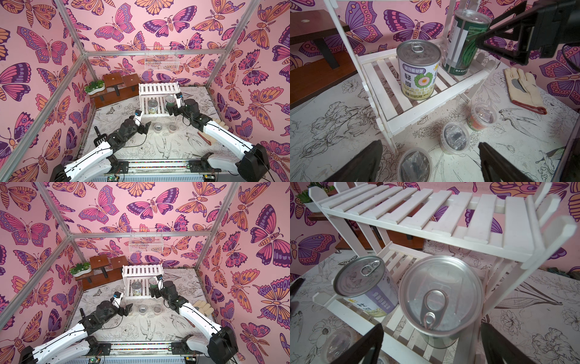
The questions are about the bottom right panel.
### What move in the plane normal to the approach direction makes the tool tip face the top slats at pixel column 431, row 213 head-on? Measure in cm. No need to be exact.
Just 0 centimetres left and 9 centimetres up.

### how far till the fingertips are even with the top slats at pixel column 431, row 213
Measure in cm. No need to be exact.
Close to 7 centimetres.

